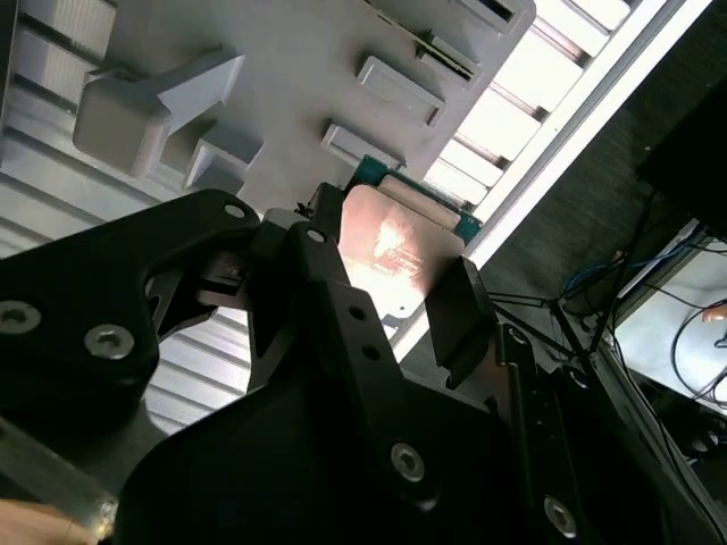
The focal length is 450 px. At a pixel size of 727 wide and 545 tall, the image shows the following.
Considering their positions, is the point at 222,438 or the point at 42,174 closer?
the point at 222,438

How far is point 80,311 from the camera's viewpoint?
0.065 metres

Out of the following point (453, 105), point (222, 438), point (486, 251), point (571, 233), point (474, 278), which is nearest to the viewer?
point (222, 438)

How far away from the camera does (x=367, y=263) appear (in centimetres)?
14.8

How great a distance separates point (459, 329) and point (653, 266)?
3.666 ft

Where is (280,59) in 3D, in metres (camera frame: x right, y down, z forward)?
(-0.051, -0.132, 0.281)

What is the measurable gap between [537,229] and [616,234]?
0.223 m

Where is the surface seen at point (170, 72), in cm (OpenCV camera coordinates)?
(-8.7, -9.1, 20.5)

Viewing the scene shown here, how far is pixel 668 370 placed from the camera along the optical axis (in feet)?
4.475

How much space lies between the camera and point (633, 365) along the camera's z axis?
1.354 m

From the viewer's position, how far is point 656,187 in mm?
1092

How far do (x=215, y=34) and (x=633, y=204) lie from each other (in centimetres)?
125.1

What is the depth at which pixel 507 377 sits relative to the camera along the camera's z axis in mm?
97

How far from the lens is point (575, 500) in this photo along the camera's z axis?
0.232 ft

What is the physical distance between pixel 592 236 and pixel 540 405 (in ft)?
4.405

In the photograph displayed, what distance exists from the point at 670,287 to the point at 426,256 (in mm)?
1323

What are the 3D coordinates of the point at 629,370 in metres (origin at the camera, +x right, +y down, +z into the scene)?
(0.831, 0.311, 1.383)

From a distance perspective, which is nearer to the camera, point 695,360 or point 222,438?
point 222,438

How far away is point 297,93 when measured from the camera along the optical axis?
0.955 feet

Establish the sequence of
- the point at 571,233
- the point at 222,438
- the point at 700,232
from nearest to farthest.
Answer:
the point at 222,438, the point at 700,232, the point at 571,233

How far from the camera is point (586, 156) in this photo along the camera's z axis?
114.5 cm

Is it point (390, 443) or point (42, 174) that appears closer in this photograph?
point (390, 443)

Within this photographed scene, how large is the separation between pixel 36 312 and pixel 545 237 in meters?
1.352
